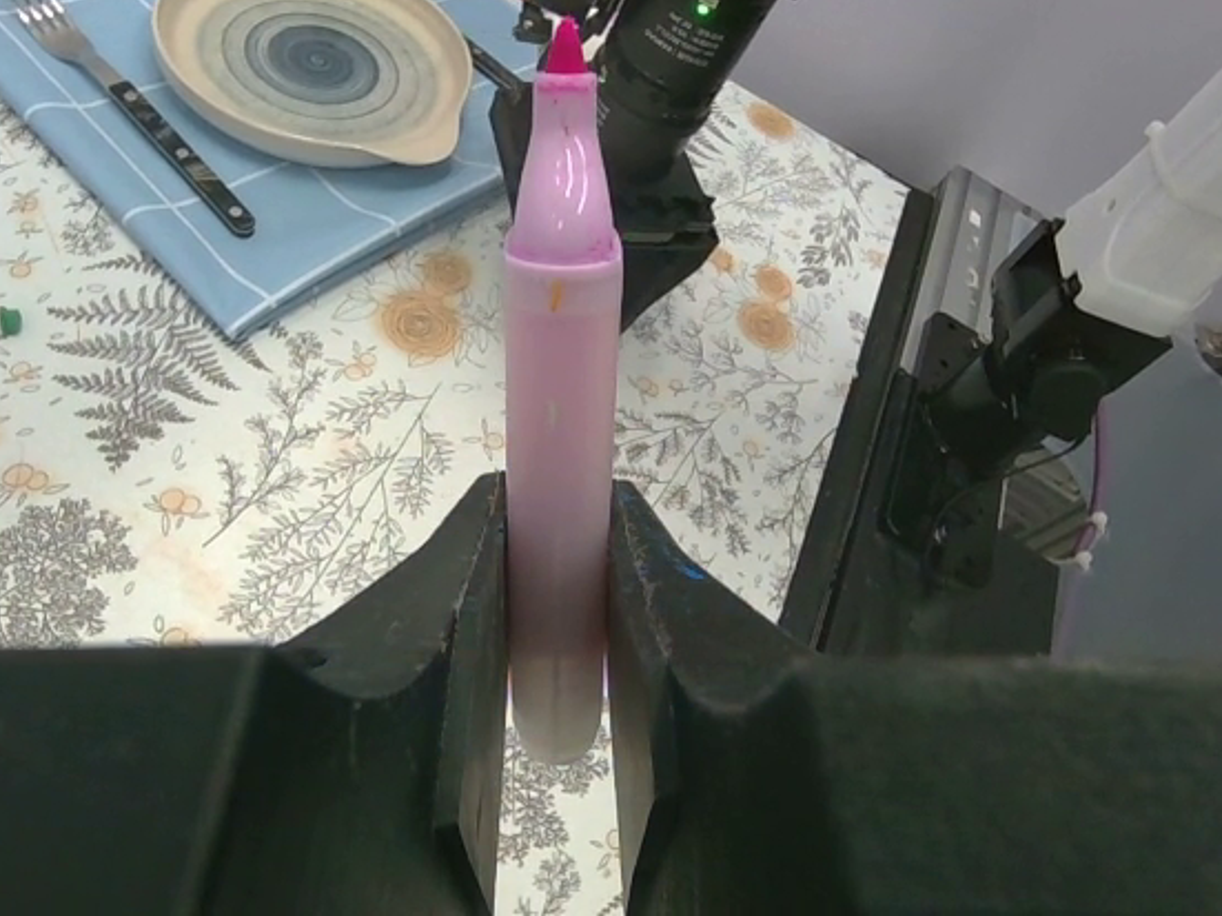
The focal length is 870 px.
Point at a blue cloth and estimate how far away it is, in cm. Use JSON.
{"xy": [329, 222], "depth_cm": 46.9}
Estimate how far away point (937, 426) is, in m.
0.53
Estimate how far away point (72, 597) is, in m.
0.33
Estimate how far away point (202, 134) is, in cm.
47.4
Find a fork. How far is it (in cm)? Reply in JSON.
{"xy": [43, 12], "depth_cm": 48.1}
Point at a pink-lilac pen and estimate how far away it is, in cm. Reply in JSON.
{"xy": [562, 245], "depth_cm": 9.8}
